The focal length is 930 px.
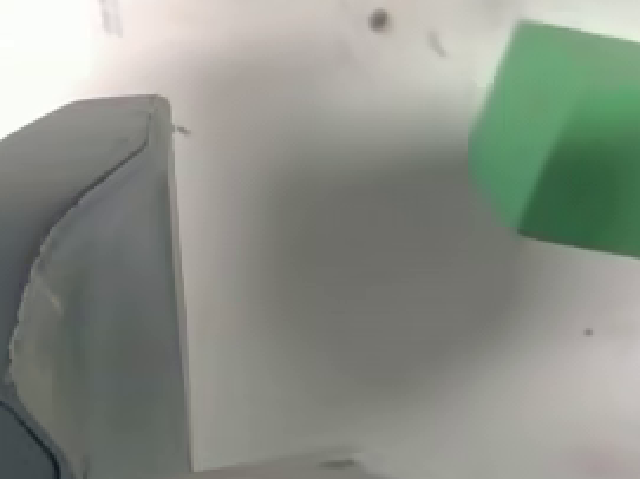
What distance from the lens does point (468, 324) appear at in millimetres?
280

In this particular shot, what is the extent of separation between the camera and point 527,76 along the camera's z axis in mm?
224

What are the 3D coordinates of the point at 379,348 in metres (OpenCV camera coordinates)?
(0.016, 0.032, 0.281)

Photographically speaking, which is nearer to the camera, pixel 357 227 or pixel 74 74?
pixel 74 74

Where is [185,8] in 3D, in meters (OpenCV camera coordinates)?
(-0.033, -0.056, 0.219)

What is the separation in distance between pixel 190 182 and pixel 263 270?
0.114ft

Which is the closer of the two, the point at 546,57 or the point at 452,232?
the point at 546,57

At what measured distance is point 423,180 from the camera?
0.831 ft

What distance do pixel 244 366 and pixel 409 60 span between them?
10.4 cm

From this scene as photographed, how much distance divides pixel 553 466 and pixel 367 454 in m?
0.060

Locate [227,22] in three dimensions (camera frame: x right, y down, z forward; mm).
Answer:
(-23, -53, 223)

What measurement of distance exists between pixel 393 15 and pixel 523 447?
0.151 meters

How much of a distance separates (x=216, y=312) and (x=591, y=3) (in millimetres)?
127

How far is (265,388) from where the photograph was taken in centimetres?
28.4

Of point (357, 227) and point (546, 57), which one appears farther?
point (357, 227)

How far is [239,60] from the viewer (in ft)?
0.749

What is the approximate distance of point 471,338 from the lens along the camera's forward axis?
0.283 meters

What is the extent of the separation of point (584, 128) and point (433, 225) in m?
0.064

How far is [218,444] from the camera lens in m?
0.292

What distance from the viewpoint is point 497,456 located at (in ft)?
1.014

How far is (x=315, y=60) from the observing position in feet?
0.758
